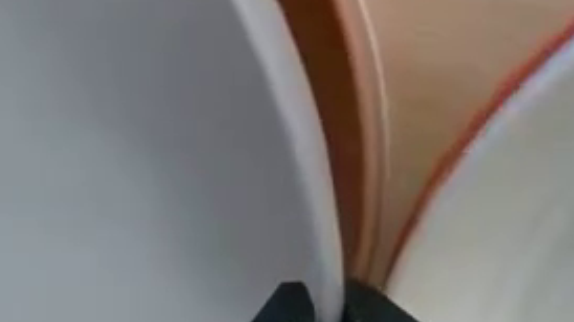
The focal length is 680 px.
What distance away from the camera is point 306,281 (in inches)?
4.20

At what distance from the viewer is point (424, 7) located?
146 millimetres

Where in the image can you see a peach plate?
(300,17)

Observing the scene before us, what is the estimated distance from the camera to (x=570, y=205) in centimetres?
11.8

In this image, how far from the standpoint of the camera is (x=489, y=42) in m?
0.143

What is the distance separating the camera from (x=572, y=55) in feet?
0.309

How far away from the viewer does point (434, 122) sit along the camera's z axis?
0.149m

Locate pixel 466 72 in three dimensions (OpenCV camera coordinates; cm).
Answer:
(3.8, -1.9, 14.6)

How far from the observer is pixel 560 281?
0.125m

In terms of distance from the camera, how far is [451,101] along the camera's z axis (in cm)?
14.7
